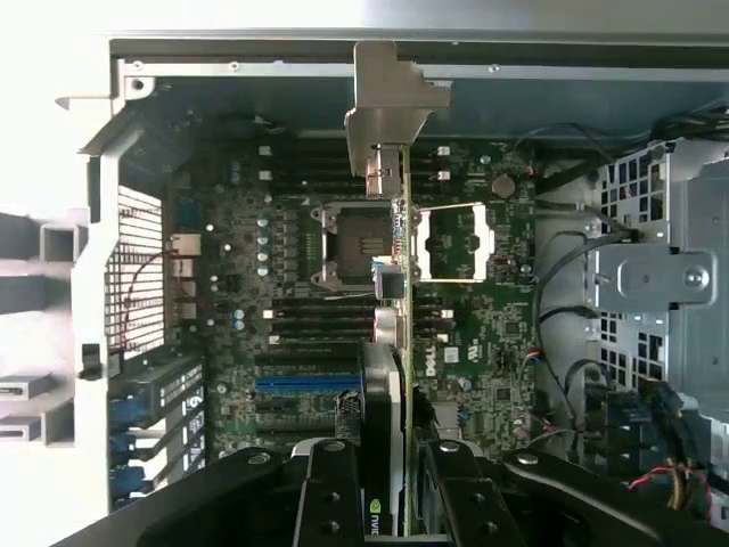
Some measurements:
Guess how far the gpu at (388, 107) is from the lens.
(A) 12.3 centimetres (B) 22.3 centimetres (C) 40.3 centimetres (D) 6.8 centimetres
A
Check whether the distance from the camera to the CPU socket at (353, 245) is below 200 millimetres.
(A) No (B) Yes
A
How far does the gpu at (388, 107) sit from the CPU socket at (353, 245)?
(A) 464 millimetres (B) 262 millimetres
B
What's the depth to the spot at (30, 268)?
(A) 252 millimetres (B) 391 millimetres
B
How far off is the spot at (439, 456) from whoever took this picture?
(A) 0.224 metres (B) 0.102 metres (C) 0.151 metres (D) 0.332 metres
B
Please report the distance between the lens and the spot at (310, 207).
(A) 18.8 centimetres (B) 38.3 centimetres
B
